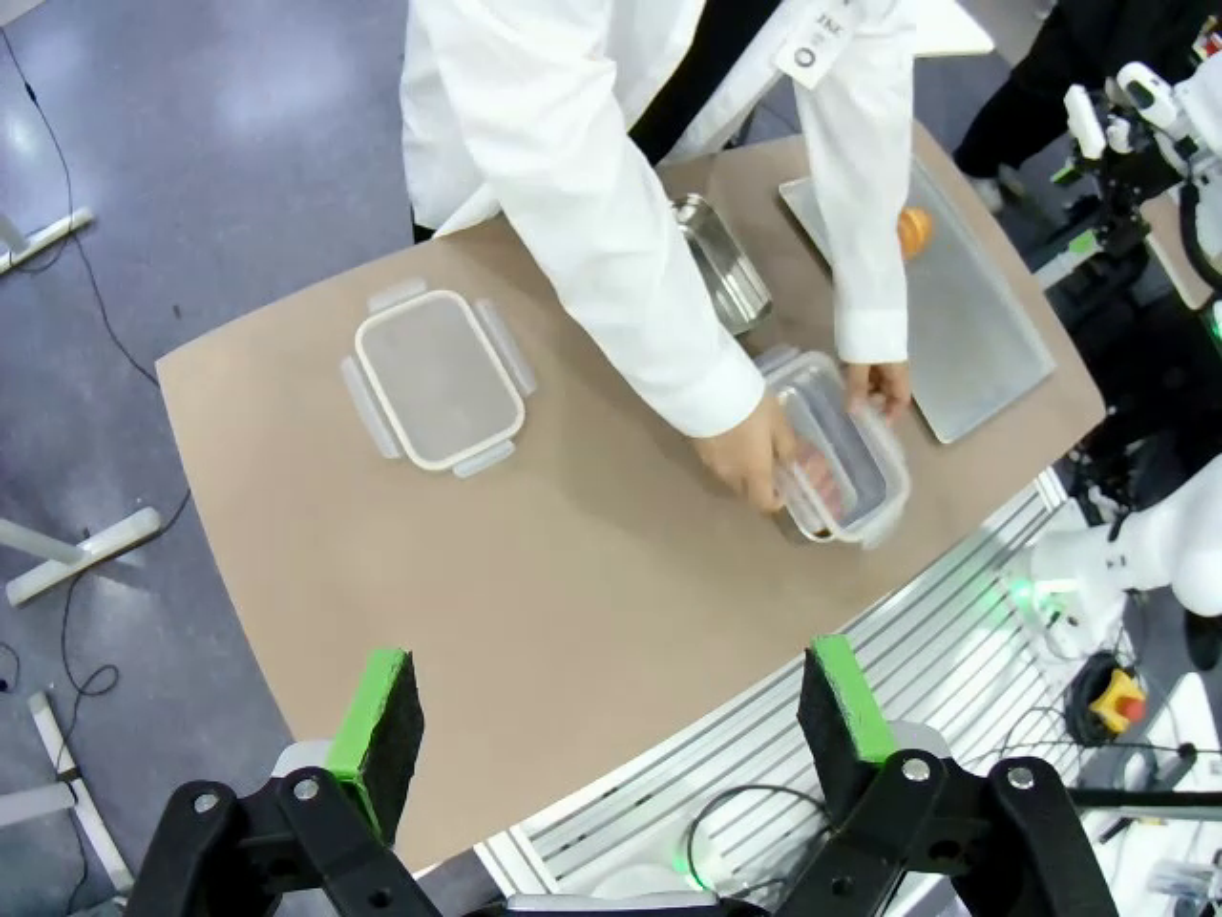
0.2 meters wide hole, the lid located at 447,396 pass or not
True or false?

True.

